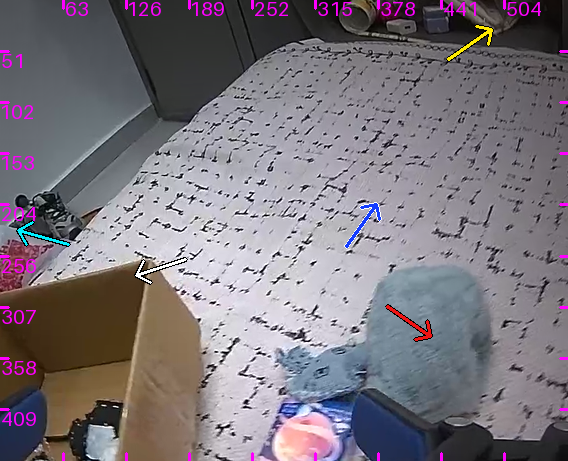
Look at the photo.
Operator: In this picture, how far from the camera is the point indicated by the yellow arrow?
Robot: 74.8 centimeters
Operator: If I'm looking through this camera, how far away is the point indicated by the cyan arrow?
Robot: 121.5 centimeters
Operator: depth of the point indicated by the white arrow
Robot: 32.5 centimeters
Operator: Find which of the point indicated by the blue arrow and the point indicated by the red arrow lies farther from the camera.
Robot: the point indicated by the blue arrow
